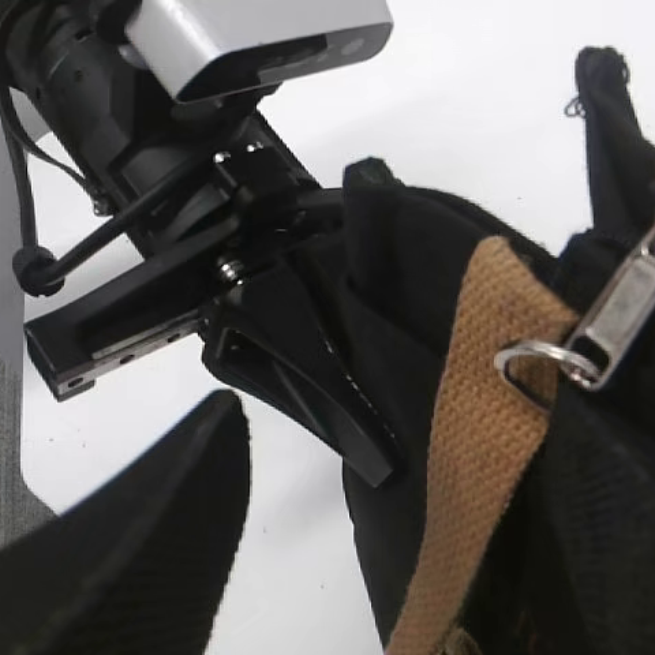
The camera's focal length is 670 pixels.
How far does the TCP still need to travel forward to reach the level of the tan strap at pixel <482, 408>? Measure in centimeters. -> Approximately 3.0cm
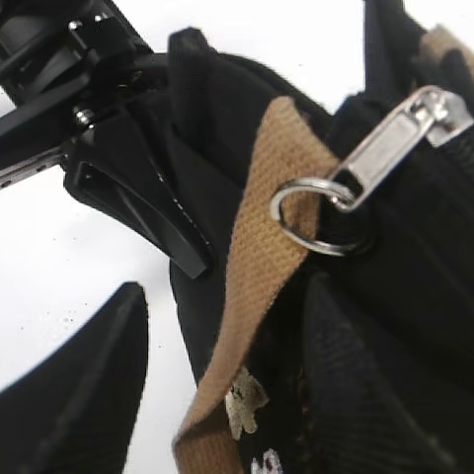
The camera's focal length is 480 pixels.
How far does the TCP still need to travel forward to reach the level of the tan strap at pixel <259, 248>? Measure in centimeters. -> Approximately 3.3cm
